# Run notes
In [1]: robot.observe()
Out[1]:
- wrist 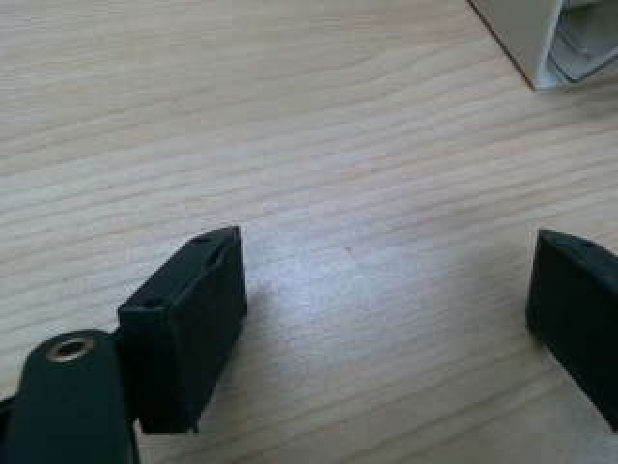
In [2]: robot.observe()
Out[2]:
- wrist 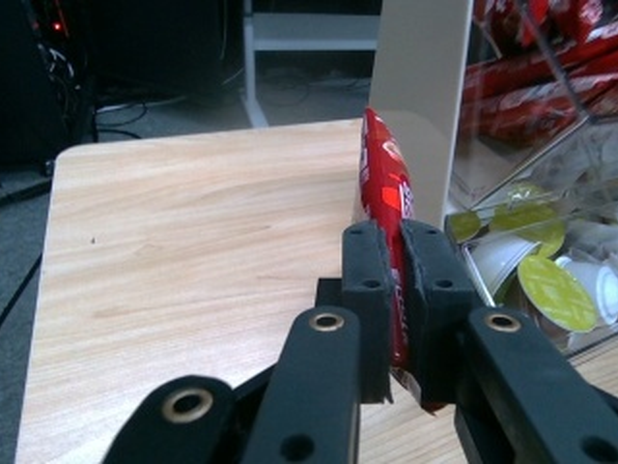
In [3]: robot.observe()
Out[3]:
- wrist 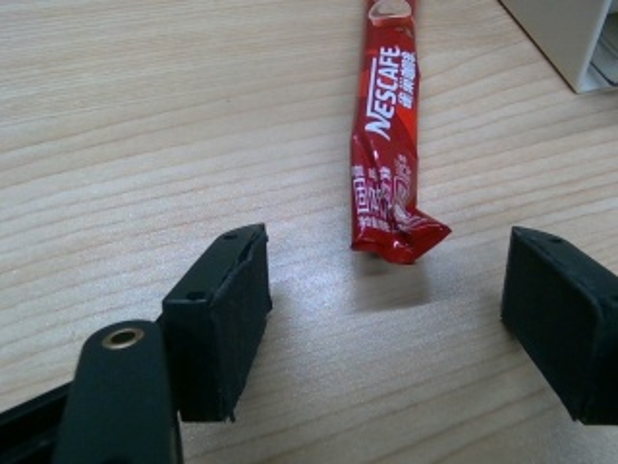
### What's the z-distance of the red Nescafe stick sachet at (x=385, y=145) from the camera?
4.5 in.

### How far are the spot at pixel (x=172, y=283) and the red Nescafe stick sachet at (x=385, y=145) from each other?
2.7 in.

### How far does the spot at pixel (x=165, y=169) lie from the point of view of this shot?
5.3 in.

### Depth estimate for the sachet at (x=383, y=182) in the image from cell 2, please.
5.4 in.

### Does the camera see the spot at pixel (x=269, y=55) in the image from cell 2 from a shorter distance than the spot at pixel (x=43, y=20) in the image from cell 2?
Nope.

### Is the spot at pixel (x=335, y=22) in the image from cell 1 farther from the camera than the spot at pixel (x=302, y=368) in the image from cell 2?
Yep.

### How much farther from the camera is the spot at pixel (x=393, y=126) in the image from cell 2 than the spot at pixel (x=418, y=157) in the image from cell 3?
4.8 in.

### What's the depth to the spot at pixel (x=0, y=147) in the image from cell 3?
5.7 in.

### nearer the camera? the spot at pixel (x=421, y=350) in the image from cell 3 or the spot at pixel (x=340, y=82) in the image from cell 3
The spot at pixel (x=421, y=350) in the image from cell 3.

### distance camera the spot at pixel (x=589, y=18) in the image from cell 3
5.0 in.

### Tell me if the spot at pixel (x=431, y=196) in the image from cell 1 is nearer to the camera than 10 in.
Yep.

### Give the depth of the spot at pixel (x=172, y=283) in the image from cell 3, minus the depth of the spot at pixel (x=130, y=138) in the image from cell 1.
-0.9 in.

